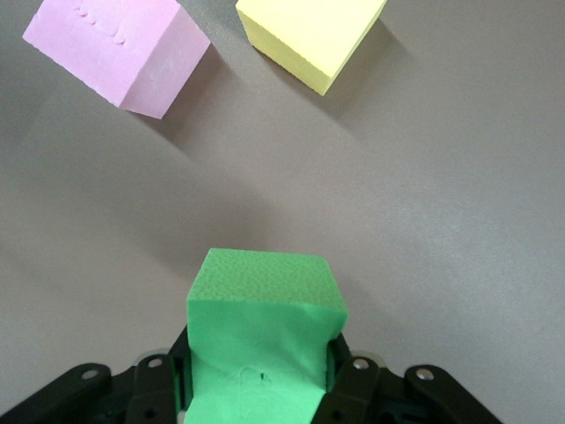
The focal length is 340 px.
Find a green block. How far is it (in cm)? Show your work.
Location: (267, 311)
Edge pixels: (189, 336), (330, 339)
Size in pixels = √((330 − 189)² + (339 − 336)²) = 141 px
Actual size ≈ 5.3 cm
Depth = focal length × actual size ÷ size in pixels = 340 × 5.3 ÷ 141 = 12.8 cm
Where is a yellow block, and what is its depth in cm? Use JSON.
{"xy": [311, 37], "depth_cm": 17.2}
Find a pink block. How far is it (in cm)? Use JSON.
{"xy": [134, 50], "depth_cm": 17.7}
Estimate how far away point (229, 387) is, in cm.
13.0
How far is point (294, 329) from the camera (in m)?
0.127
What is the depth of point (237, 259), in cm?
16.1
